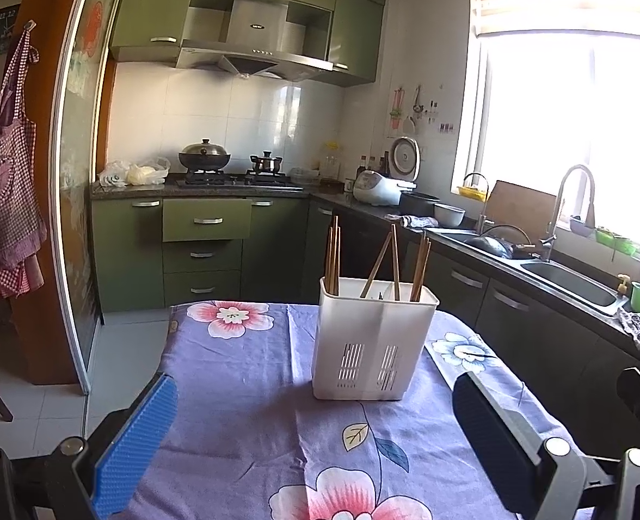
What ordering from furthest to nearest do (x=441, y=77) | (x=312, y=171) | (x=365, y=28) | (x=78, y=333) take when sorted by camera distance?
(x=312, y=171) > (x=365, y=28) > (x=441, y=77) > (x=78, y=333)

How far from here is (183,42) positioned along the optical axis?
1438 millimetres

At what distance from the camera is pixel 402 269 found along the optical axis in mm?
1312

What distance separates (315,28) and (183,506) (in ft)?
8.553

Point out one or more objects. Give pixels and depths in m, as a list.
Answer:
- white plastic utensil holder (375,337): 0.393 m

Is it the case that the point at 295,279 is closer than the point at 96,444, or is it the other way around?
the point at 96,444

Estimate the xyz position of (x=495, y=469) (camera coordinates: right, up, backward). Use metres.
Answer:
(0.051, -0.058, -0.072)

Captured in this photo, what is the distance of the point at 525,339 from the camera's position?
0.820m

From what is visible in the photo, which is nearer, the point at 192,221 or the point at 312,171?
the point at 192,221

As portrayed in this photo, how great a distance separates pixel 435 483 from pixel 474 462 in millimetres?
69

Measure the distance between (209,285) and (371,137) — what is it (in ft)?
4.819

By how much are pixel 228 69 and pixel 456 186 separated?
1617mm

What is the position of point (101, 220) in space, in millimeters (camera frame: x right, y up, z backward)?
(-1144, 231, -1485)

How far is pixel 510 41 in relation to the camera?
1.357 m

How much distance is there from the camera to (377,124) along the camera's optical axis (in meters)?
2.176

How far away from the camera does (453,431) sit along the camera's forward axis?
379 mm

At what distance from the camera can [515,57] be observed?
4.482ft

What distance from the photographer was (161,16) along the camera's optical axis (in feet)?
4.532
